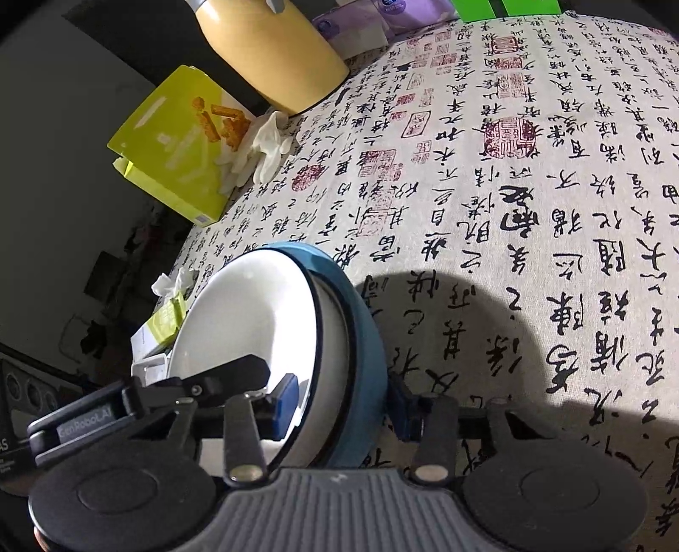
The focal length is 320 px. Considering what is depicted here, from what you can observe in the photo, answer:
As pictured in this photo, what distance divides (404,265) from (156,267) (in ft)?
6.153

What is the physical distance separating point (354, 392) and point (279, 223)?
0.249m

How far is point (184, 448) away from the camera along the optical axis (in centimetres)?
6.4

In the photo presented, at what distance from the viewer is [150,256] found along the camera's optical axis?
163.3 centimetres

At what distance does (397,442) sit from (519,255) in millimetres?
129

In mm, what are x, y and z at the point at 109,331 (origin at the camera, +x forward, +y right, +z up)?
(1605, -1463, -157)

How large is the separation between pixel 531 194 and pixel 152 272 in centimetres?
196.7

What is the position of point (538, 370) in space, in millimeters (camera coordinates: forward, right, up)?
(135, 101, -32)

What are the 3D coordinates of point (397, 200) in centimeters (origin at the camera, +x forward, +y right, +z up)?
(23.8, 4.5, 8.4)

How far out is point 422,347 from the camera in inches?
7.04

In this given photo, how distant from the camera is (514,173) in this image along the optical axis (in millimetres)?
184

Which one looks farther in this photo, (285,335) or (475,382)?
(285,335)

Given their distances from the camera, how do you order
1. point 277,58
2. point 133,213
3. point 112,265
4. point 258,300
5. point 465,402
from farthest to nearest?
point 133,213
point 112,265
point 277,58
point 258,300
point 465,402

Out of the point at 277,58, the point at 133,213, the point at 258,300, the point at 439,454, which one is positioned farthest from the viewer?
the point at 133,213

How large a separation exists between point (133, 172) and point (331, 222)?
28.9 cm

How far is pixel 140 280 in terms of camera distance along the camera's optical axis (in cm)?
163.9

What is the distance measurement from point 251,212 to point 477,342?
31.1 cm

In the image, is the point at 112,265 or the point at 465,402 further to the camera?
the point at 112,265

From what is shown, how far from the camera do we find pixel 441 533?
4.1 cm

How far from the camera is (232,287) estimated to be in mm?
167

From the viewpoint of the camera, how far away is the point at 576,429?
11.2cm

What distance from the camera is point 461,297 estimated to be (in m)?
0.177

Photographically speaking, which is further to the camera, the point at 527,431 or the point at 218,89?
the point at 218,89
